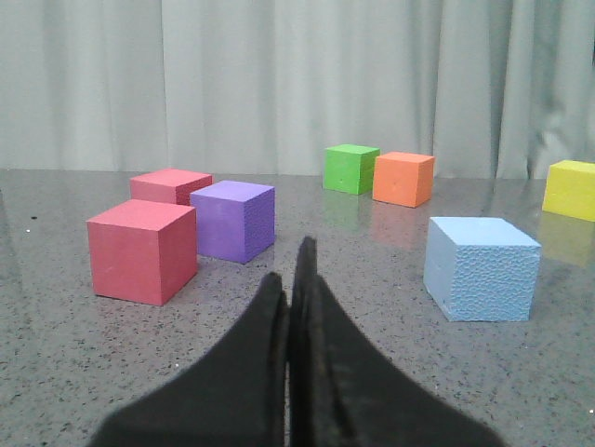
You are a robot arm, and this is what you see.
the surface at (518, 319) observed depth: 33.5 cm
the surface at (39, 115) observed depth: 76.0 cm
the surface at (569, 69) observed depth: 72.6 cm
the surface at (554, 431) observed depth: 23.3 cm
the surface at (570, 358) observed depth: 29.3 cm
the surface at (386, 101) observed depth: 74.3 cm
